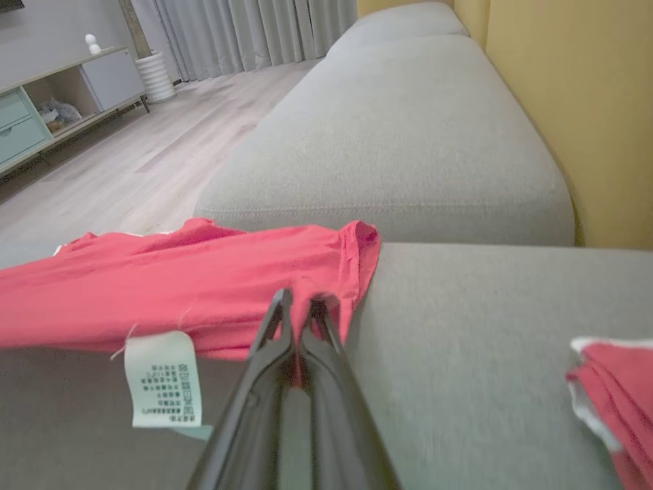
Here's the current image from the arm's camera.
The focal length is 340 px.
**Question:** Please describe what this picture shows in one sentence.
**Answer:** A dark two-fingered gripper pinches a red garment with a white label on a grey upholstered surface, with a low cabinet, a potted plant and grey curtains in the background.

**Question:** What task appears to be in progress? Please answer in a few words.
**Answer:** Handling or folding a red garment.

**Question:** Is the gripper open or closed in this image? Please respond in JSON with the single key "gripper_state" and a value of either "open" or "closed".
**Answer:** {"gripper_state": "closed"}

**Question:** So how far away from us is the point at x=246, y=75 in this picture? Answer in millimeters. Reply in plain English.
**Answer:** About 3228 mm from the camera.

